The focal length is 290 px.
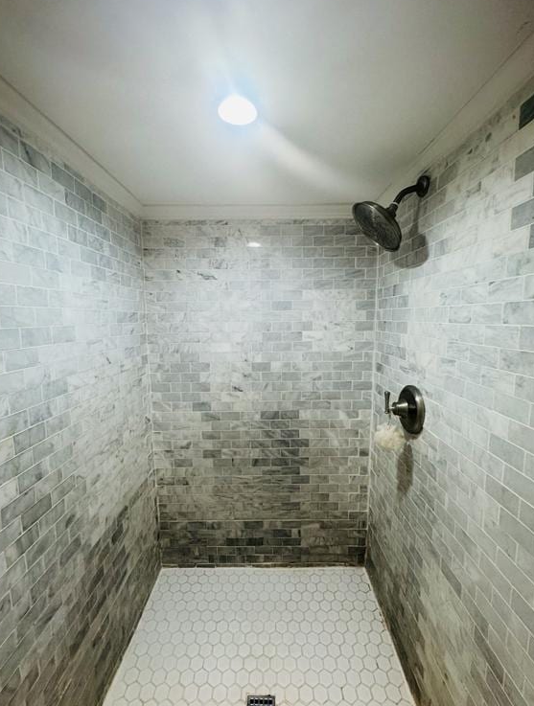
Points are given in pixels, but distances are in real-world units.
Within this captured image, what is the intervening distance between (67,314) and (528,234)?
5.11 feet

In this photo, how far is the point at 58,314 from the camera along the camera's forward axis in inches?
43.7

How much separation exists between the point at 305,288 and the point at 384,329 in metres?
0.56

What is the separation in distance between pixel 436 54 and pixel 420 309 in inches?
34.4

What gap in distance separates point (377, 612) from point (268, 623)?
2.16 feet

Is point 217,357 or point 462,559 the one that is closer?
point 462,559

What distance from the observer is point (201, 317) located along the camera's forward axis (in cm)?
193

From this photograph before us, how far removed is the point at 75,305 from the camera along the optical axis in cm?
122

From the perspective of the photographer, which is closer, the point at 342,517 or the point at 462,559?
the point at 462,559

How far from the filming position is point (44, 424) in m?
1.03

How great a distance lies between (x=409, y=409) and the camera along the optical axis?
1355 millimetres

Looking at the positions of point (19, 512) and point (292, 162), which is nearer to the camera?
point (19, 512)

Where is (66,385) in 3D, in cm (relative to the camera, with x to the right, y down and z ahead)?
(-80, 13, 115)

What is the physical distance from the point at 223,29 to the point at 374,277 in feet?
4.91

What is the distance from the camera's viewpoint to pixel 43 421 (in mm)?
1030

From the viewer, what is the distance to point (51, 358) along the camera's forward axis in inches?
42.1

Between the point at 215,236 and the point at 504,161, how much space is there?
1461mm

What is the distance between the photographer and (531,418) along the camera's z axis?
0.76 metres

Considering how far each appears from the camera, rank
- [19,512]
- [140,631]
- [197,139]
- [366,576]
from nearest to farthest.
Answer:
[19,512] < [197,139] < [140,631] < [366,576]

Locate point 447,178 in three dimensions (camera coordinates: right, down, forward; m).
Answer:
(0.70, -0.68, 1.13)

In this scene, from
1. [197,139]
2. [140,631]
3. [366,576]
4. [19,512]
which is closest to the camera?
[19,512]

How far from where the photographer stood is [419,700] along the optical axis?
4.26 feet

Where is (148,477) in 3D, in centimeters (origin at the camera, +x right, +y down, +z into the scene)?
(-79, 83, 193)
